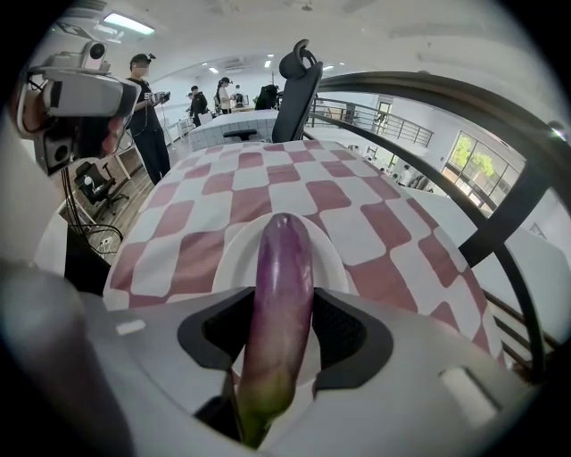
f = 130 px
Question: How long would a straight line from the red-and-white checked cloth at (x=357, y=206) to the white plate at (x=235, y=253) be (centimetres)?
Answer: Approximately 20.2 cm.

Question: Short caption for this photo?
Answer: Robot gripper holding a vegetable over a table

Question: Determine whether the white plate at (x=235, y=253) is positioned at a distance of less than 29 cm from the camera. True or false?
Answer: True.

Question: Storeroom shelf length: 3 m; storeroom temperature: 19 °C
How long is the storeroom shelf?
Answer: The storeroom shelf is 3 m long.

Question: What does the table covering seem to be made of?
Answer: Fabric or soft plastic

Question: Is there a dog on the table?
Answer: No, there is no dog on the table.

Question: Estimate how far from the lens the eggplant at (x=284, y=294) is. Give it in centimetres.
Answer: Approximately 8.0 cm.

